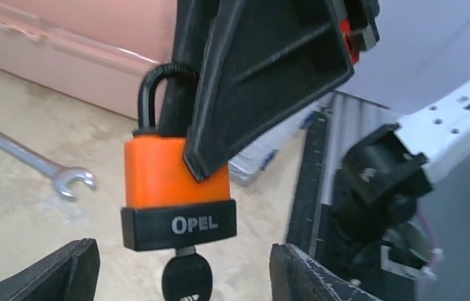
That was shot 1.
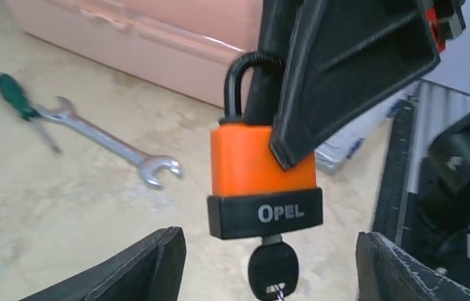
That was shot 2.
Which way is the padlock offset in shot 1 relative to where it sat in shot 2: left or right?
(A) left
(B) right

A

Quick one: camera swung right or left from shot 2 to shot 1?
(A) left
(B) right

B

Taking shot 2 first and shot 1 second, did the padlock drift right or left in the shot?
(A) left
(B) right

A

